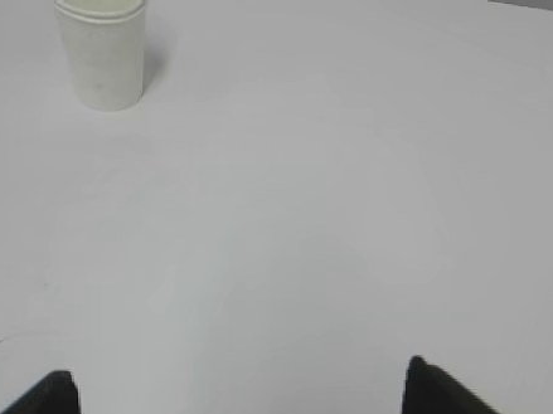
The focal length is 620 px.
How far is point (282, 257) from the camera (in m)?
0.42
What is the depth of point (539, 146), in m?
0.52
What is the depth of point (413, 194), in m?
0.47
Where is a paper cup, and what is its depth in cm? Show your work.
Position in the image: (102, 52)
Endpoints: (67, 55), (144, 55)
Apparent span = 144 - 67 = 77 px
Physical span ≈ 5.7 cm
Distance = focal length · physical span / apparent span = 620 · 5.7 / 77 = 45.9 cm
